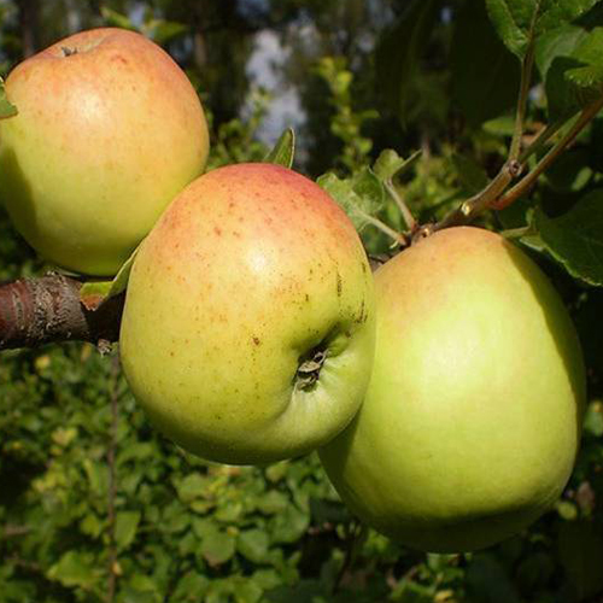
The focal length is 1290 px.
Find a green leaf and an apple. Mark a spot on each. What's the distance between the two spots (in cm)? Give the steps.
Green leaf: pixel (356, 194), depth ~ 36.7 cm
Apple: pixel (463, 398), depth ~ 31.8 cm
Offset across the image ~ 6.0 cm
Depth offset = 36.7 - 31.8 = 4.9 cm
Distance = sqrt(offset across the image**2 + depth offset**2) = sqrt(6.0**2 + 4.9**2) = 7.7 cm
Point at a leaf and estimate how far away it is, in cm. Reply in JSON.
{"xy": [106, 287], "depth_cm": 33.6}
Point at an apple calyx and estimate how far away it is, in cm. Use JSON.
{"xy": [310, 368], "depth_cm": 31.1}
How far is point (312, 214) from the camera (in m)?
0.307
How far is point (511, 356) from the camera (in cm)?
32.2
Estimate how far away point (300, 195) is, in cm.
31.0
